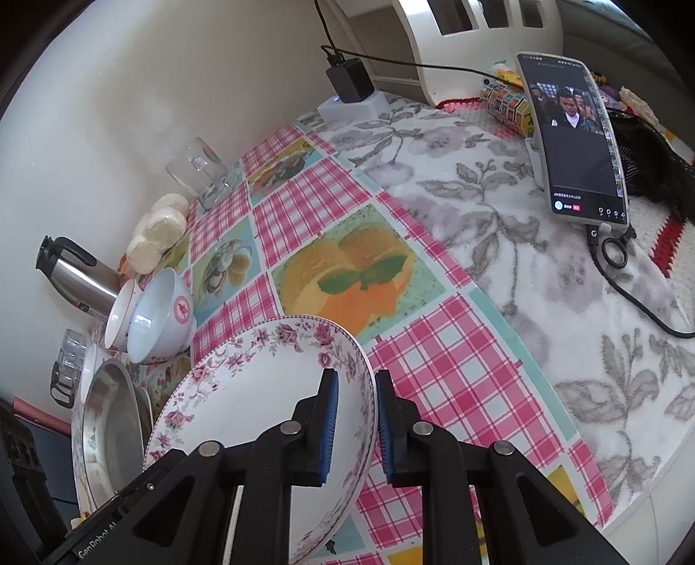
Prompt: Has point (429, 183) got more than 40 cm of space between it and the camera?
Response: No.

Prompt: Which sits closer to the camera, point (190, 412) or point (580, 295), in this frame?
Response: Point (580, 295).

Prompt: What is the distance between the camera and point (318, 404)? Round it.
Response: About 9 cm.

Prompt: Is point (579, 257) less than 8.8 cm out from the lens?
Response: No.

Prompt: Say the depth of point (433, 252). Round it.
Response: About 18 cm.

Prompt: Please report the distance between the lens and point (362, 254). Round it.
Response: About 21 cm.

